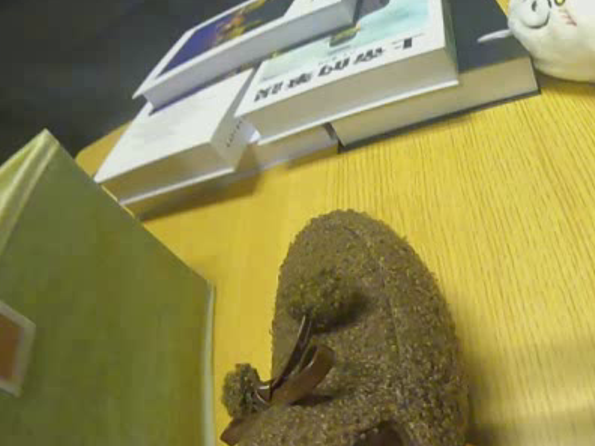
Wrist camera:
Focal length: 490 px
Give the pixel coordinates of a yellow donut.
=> I can't see the yellow donut here.
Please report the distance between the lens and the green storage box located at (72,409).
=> 0.195 m
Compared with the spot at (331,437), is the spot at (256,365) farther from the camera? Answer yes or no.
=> yes
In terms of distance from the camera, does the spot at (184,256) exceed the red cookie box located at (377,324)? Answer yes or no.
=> I can't tell, because I don't see any red cookie box.
